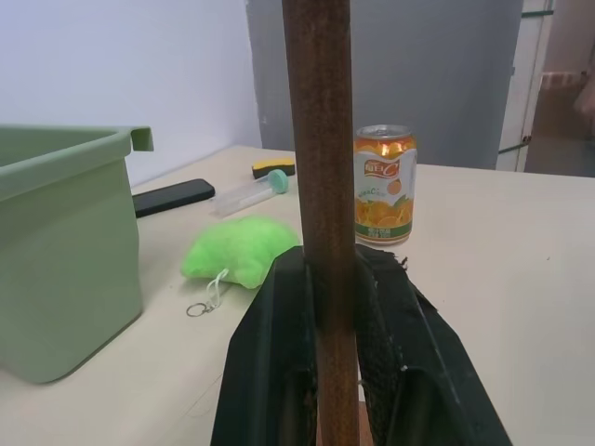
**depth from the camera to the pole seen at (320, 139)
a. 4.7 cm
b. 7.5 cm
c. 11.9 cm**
b

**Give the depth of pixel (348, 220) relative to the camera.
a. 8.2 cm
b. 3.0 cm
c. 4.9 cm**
a

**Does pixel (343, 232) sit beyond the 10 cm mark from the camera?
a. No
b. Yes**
a

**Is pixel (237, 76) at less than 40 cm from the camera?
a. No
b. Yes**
a

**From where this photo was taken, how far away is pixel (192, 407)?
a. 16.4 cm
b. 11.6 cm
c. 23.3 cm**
c

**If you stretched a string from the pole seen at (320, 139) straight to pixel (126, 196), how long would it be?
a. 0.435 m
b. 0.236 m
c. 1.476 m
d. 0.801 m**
b

